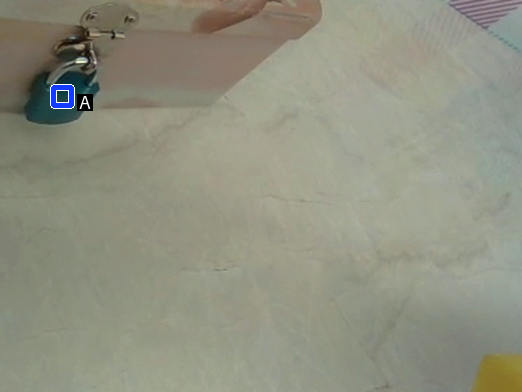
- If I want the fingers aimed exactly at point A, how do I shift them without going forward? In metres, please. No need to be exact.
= 0.05 to the left, then 0.01 up
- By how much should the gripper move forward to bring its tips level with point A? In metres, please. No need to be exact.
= 0.14
